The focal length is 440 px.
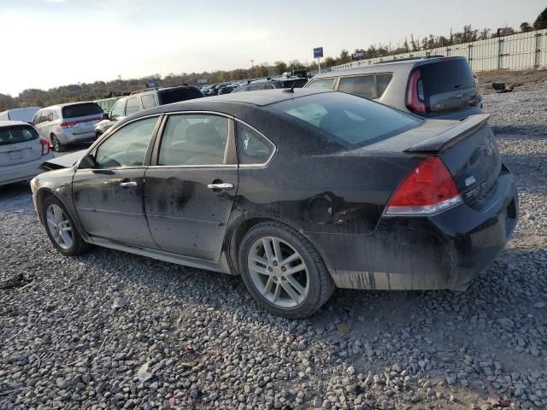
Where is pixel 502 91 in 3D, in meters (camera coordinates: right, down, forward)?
(9.96, -4.93, 19.11)

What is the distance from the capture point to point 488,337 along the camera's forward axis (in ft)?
9.09

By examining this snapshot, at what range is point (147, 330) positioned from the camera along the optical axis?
3424 mm

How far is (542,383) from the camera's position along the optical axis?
2352mm

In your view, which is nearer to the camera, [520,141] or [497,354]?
[497,354]

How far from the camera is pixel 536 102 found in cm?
1381

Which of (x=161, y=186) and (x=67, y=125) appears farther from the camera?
(x=67, y=125)

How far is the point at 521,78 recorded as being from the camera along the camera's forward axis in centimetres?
2320

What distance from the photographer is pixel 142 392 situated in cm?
273

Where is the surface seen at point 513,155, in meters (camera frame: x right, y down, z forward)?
(4.03, -0.83, 7.38)

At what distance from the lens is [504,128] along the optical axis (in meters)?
9.96

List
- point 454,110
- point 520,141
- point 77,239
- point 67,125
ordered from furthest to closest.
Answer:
point 67,125 → point 520,141 → point 454,110 → point 77,239

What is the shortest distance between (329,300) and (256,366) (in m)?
0.89

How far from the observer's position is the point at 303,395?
8.32 feet

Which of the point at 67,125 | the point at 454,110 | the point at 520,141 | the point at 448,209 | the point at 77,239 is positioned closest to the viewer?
the point at 448,209

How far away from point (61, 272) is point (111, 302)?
1.14m

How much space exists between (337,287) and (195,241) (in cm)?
122

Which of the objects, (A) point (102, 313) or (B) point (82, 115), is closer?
(A) point (102, 313)

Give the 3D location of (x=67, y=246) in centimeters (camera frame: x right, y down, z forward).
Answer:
(-240, 48, 511)

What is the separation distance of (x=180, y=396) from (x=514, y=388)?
1888 mm

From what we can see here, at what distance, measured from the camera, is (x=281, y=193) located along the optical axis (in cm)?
301

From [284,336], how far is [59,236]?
134 inches

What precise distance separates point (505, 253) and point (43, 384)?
3755 mm
